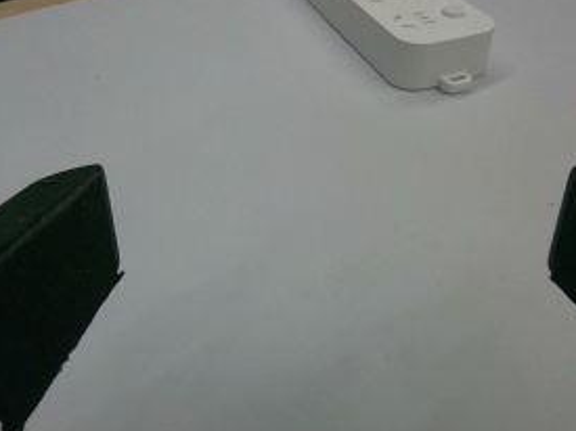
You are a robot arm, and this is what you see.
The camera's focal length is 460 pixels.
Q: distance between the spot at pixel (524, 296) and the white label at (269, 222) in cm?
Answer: Not in the image
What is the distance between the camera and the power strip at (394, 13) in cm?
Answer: 28.6
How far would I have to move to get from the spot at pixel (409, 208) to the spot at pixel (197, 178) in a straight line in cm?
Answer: 10.7
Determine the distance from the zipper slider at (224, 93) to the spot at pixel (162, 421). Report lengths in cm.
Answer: No zipper slider in this image
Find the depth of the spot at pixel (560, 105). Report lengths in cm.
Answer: 26.4
